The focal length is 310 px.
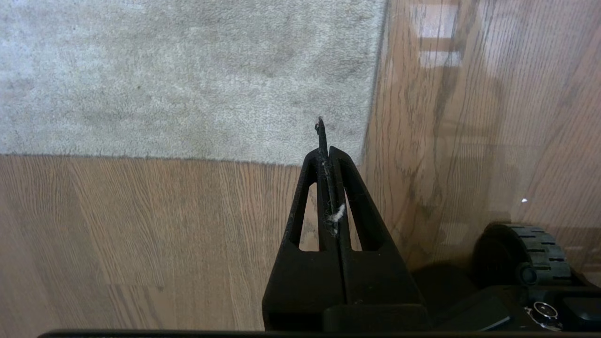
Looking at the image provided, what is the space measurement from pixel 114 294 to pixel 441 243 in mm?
654

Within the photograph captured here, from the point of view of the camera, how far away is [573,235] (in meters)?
0.532

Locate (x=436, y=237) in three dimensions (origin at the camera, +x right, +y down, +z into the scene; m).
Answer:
(0.243, 0.105, 0.542)

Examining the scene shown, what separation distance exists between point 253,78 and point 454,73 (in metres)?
0.283

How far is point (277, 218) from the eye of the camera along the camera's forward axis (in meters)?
0.534

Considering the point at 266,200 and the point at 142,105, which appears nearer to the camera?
the point at 142,105

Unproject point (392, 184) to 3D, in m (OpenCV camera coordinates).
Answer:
(0.152, 0.011, 0.502)

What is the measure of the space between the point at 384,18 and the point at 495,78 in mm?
182

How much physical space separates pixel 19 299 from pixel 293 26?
2.546ft

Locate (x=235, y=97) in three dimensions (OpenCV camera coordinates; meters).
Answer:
(-0.093, -0.115, 0.436)

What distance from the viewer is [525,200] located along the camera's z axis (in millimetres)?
506

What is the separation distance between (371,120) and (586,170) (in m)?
0.356

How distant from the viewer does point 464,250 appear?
1.815 ft

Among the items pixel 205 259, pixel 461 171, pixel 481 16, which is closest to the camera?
pixel 481 16

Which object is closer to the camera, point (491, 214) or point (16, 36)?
point (16, 36)

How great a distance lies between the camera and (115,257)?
0.585 m

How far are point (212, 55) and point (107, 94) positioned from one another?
0.172 meters

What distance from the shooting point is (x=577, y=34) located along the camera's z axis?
400mm

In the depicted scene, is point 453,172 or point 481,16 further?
point 453,172

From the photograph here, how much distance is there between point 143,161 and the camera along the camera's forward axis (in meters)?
0.495

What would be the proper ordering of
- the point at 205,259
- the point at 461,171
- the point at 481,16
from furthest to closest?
the point at 205,259 → the point at 461,171 → the point at 481,16

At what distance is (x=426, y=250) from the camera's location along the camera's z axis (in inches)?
21.88

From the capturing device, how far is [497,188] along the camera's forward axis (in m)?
0.499
